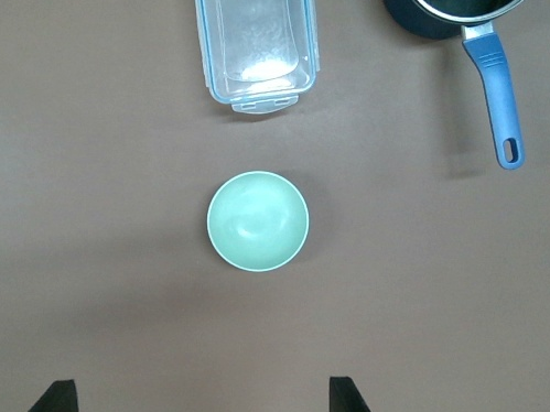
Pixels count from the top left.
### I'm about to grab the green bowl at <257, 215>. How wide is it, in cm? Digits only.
13.7

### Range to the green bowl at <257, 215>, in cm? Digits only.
60.5

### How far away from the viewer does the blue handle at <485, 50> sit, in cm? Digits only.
48.7

